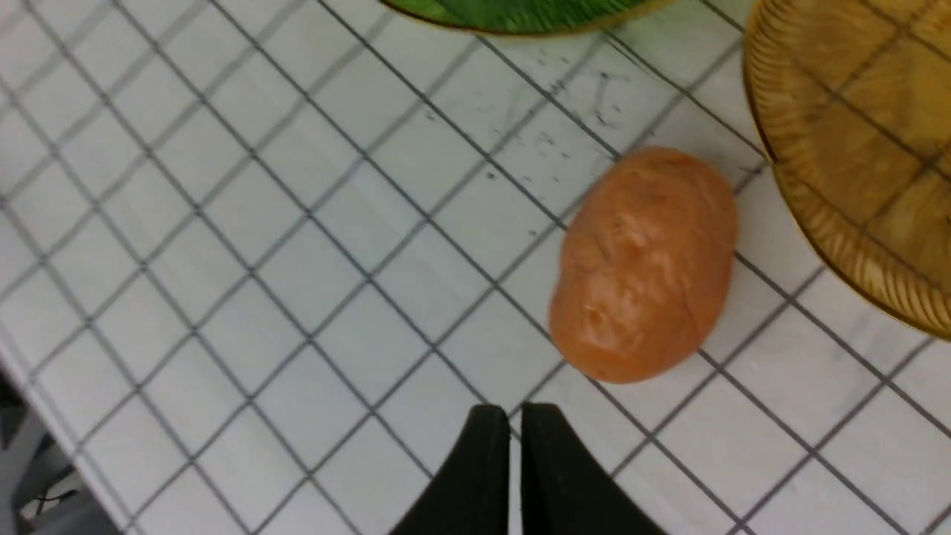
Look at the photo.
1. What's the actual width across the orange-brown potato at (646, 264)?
About 6.2 cm, judging by the image.
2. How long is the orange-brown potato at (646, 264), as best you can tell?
Looks like 9.1 cm.
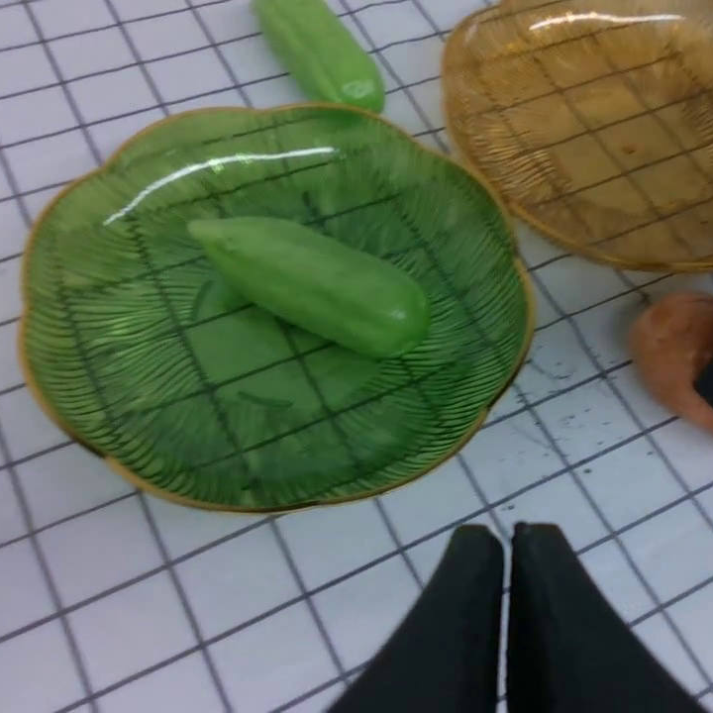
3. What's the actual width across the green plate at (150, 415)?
About 24.3 cm, judging by the image.
